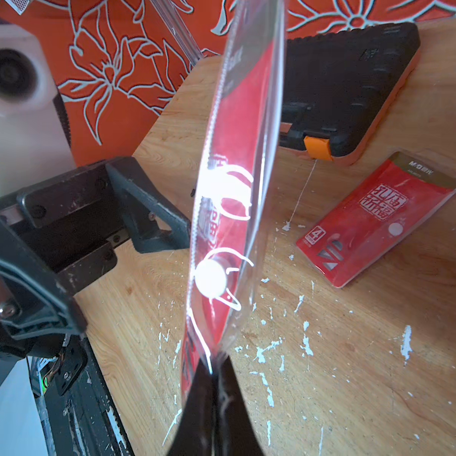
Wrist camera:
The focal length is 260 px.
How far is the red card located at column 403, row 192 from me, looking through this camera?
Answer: 0.287 meters
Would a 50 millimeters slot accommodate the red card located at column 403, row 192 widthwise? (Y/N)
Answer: N
